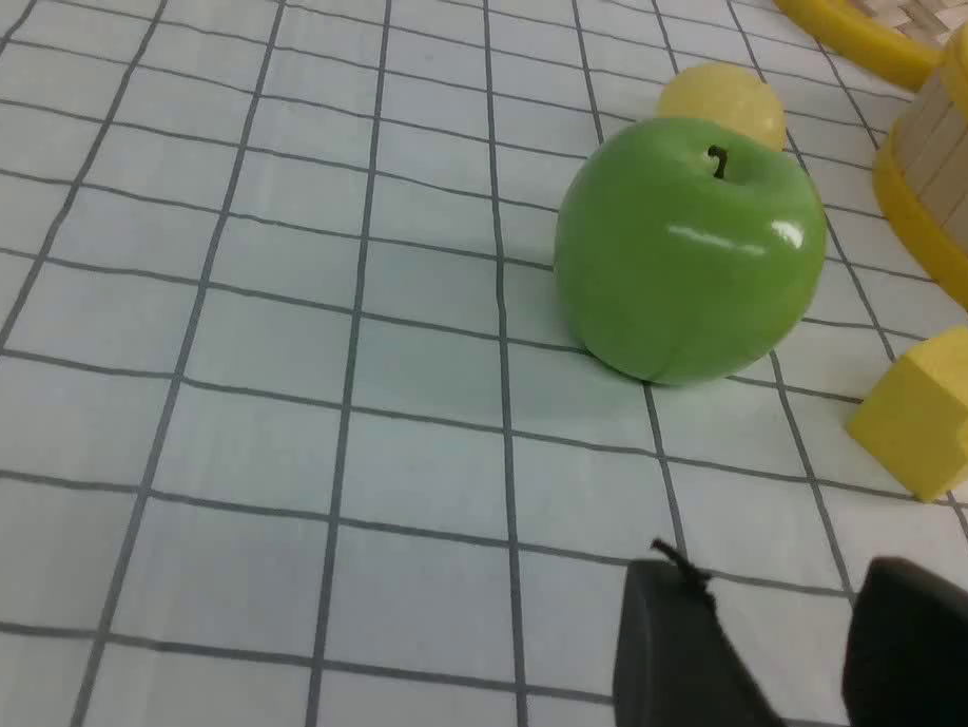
**Turn the image a quarter turn counterclockwise. Which of the yellow cube at (950, 404) or the green apple at (692, 217) would then be further right?
(1) the yellow cube
(2) the green apple**
(1)

**Seen from the reverse side of a transparent slide of this photo, which side of the yellow cube at (950, 404) is the green apple at (692, 217) on: right or left?
(1) right
(2) left**
(1)

**In top-left-origin pixel coordinates, is the y of the green apple at (692, 217) minus the y of the yellow cube at (950, 404) positive or negative?
(1) positive
(2) negative**
(2)

**If the green apple at (692, 217) is towed to the left on screen, is it being pulled toward the yellow cube at (950, 404)?
(1) no
(2) yes**
(1)

